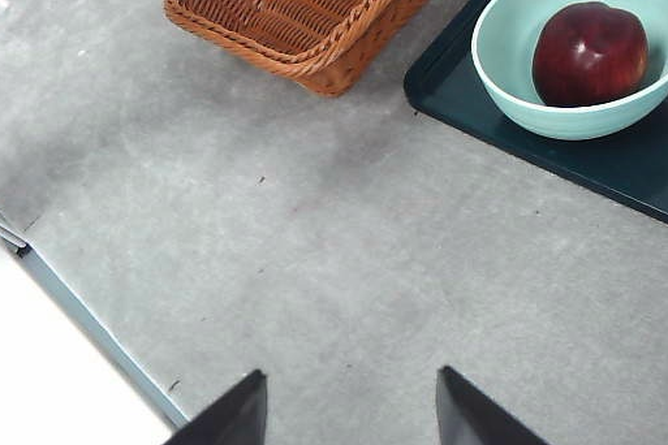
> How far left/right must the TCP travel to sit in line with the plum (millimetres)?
132 millimeters to the right to line up with the plum.
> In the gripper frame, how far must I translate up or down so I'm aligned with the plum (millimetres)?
Moving 54 millimeters up aligns it.
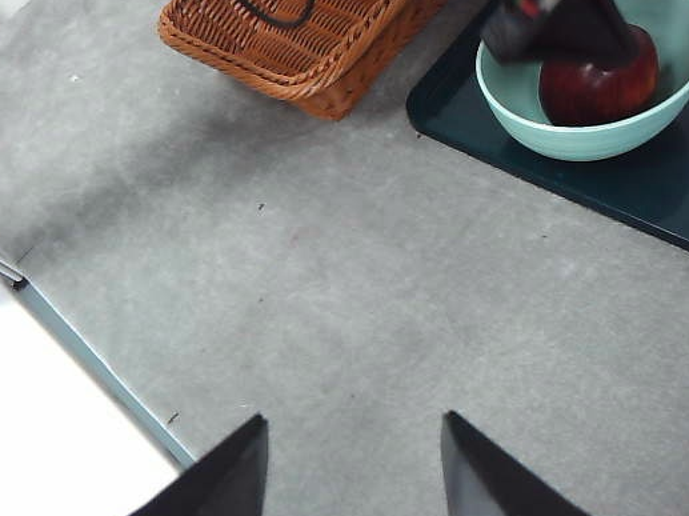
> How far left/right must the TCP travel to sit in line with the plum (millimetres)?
129 millimeters to the right to line up with the plum.
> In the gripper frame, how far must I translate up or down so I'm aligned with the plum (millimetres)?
Moving 54 millimeters up aligns it.
